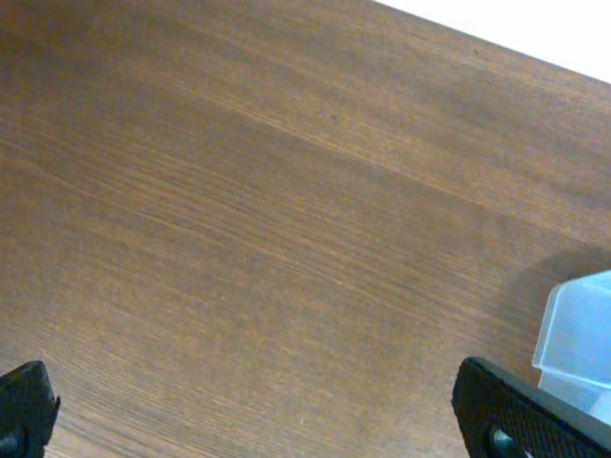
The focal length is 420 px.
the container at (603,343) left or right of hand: right
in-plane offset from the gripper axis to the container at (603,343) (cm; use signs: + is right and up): [25.3, -13.5]
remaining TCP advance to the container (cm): 16.9
